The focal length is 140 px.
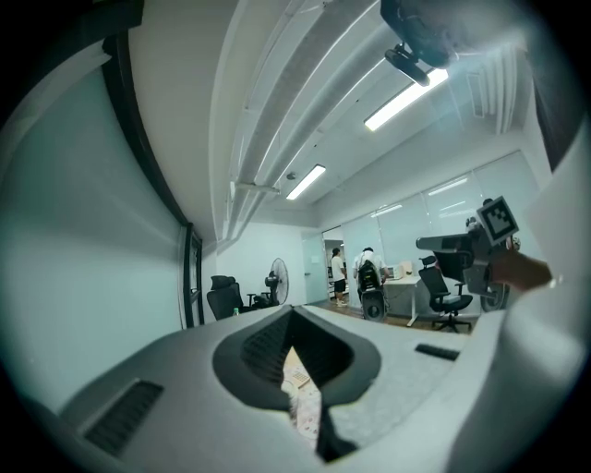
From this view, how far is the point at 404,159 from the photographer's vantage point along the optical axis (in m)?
2.20

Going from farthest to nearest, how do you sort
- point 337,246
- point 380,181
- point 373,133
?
point 337,246, point 380,181, point 373,133

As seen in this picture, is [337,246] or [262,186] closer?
[262,186]

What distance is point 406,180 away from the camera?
2.25 meters

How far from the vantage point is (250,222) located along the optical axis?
3.44 metres

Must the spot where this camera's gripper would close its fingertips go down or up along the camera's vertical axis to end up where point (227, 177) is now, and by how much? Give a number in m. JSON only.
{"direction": "up", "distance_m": 0.529}

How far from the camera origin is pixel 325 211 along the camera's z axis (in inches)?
170.30

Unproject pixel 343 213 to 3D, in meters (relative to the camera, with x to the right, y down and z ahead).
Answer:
(1.320, -0.626, 3.690)

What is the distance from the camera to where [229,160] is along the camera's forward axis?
0.85 meters

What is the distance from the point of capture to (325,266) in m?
4.34

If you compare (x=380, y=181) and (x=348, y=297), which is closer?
(x=380, y=181)

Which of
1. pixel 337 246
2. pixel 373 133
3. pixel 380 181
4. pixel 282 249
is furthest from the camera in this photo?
pixel 337 246

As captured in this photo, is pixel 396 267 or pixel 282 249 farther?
pixel 282 249

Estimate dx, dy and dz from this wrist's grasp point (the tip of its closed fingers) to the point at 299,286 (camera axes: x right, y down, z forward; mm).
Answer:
(94, 1346, 3627)

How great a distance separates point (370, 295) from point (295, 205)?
10.802 ft

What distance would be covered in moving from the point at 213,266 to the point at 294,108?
2.61 metres

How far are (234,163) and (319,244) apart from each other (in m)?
3.26

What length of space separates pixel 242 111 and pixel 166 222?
916 mm

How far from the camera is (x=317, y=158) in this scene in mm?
2547

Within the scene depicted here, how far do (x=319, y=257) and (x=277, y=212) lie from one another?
73.16 inches

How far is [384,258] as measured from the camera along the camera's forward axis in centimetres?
273.3

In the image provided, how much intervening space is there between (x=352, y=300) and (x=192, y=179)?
4.07 meters

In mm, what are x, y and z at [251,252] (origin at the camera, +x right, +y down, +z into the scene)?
(-1074, 392, 3277)

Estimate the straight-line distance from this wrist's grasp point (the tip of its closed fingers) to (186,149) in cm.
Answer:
74.1

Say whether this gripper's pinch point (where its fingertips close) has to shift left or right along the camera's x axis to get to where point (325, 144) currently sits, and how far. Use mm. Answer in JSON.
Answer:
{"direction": "right", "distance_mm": 521}

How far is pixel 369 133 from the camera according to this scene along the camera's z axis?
6.297 feet

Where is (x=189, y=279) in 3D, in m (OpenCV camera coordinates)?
(-1.054, 0.427, 1.157)
